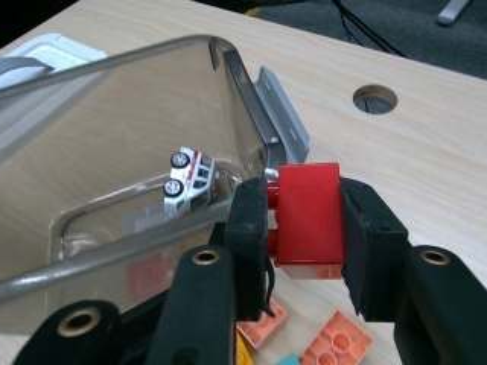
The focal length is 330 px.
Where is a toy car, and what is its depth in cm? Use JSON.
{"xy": [189, 183], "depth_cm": 28.4}
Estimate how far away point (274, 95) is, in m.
0.237
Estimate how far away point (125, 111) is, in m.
0.280
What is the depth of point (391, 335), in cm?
24.2
